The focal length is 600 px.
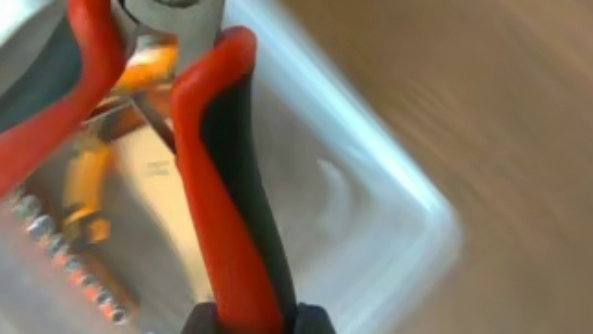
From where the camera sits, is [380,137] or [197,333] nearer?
[197,333]

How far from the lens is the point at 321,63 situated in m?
0.35

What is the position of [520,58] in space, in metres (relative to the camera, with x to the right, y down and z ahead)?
(0.132, -0.065, 0.360)

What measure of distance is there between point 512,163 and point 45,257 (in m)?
0.28

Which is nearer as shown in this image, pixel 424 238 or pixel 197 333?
pixel 197 333

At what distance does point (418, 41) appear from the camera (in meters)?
0.35

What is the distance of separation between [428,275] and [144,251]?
0.546 feet

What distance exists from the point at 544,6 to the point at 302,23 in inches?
5.68

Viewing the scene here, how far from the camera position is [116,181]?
0.34 meters

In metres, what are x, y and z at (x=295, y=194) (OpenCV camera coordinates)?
(-0.001, 0.016, 0.354)

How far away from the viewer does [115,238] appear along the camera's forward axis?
0.35 meters

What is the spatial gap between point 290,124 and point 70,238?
0.14 m

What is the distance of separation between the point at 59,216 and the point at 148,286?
0.07 metres

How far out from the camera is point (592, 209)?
36.7cm

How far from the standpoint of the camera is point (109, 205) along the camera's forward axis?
346 millimetres

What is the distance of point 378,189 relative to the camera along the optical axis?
358 millimetres

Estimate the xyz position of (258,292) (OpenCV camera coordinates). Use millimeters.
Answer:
(-6, 18, 90)

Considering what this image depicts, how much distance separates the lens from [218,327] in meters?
0.09

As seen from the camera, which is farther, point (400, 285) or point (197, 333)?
point (400, 285)

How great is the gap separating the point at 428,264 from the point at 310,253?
0.07 m

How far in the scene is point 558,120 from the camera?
14.31 inches
